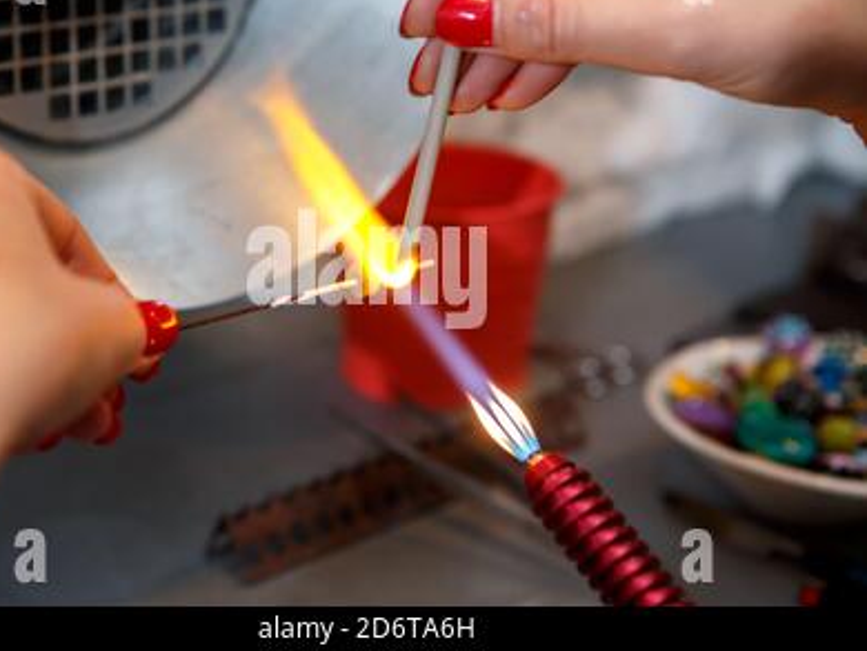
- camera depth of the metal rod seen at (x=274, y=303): 24.5 inches
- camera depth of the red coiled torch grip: 22.8 inches
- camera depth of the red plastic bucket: 33.3 inches
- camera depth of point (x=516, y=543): 30.3 inches
